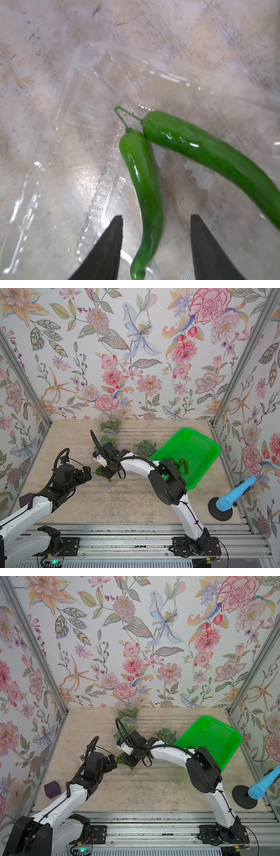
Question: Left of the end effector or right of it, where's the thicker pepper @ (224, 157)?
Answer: My answer: right.

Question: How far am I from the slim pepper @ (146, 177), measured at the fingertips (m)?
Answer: Close to 0.029 m.

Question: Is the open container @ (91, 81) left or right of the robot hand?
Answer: From what I can see, left.

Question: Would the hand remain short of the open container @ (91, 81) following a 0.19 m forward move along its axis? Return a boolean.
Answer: False

